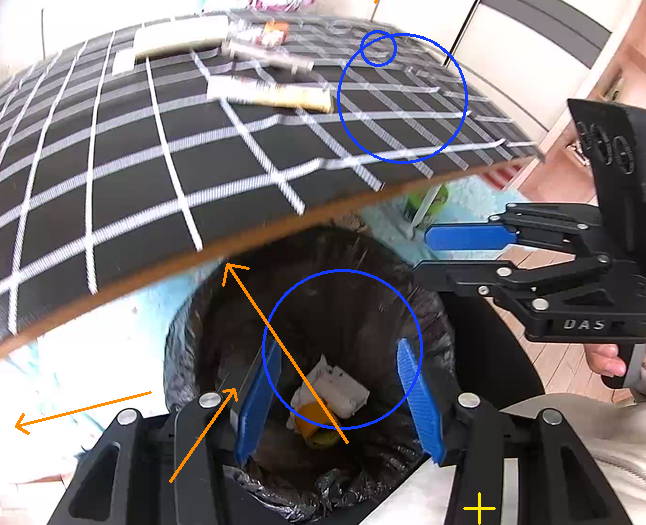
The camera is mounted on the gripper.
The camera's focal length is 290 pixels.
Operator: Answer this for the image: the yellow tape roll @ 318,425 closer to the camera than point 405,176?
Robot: Nope
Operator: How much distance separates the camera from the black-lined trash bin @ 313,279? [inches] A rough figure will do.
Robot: 11 in
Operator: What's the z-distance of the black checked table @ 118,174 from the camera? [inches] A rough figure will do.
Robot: 5 in
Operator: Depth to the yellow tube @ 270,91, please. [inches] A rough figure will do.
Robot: 7 in
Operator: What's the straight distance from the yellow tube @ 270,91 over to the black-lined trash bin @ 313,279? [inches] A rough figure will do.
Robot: 7 in
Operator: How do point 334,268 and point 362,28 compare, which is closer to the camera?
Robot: Point 334,268
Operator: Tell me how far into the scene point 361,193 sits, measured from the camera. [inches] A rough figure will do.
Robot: 6 in
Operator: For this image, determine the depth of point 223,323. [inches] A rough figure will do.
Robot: 9 in
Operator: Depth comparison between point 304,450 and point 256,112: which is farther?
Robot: Point 304,450
